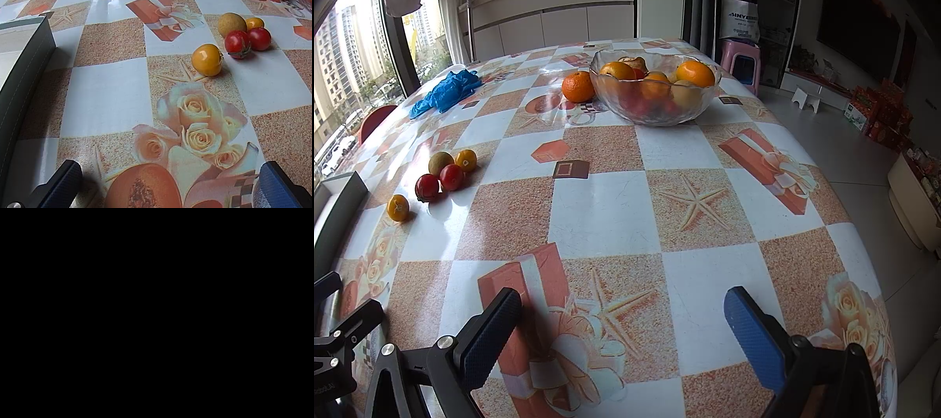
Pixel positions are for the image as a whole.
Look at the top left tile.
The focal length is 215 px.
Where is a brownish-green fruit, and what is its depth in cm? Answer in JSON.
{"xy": [232, 23], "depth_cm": 17.2}
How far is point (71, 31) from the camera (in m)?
0.198
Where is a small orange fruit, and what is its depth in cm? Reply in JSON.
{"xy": [254, 23], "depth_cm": 18.2}
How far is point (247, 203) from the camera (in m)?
0.102
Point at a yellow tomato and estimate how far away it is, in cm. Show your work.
Location: (207, 59)
Edges: (206, 44), (206, 76)
Span in pixels = 76 - 44 = 32 px
True span: about 2.3 cm
Distance = focal length * true span / span in pixels = 215 * 2.3 / 32 = 15.5 cm
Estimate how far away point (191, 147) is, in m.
0.123
